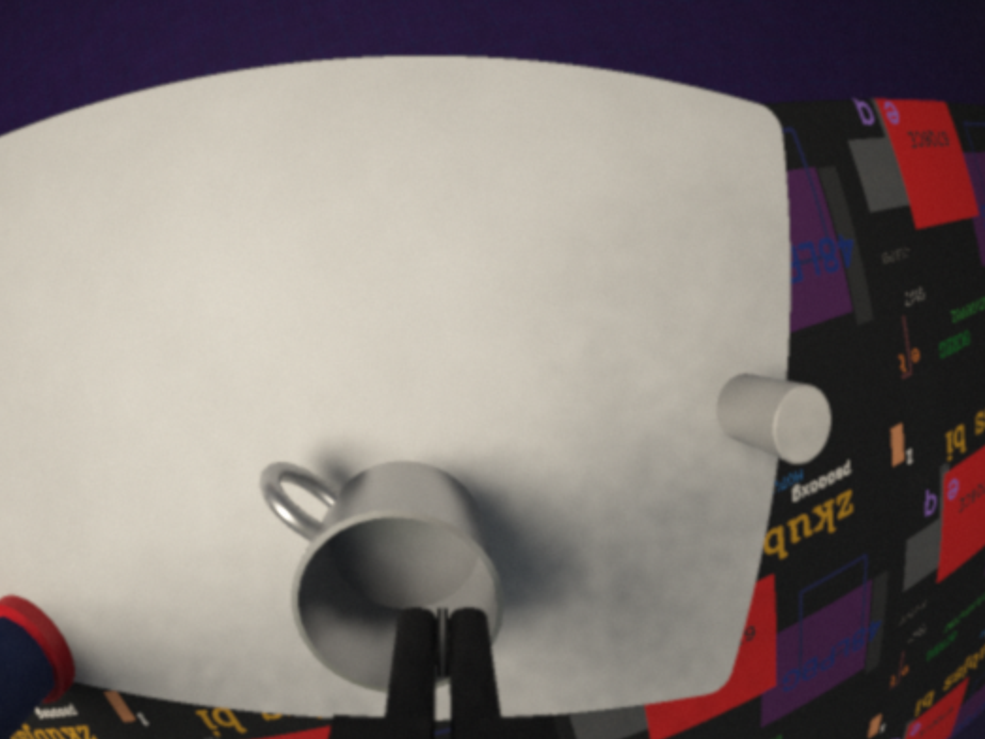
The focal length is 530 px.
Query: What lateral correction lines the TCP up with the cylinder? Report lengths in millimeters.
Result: Close to 162 mm right.
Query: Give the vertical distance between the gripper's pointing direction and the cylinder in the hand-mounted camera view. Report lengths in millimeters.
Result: About 63 mm up.
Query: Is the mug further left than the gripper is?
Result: Yes.
